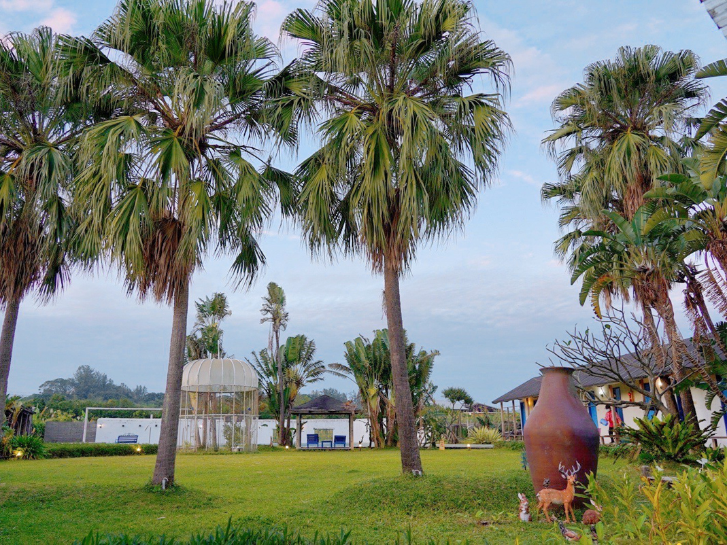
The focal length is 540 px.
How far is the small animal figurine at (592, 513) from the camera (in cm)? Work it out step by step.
Endpoints: (591, 499), (591, 525)
Real size ≈ 28.9 cm
Apparent size = 525 - 499 = 26 px
Distance = focal length * real size / apparent size = 540 * 28.9 / 26 = 600.2 cm
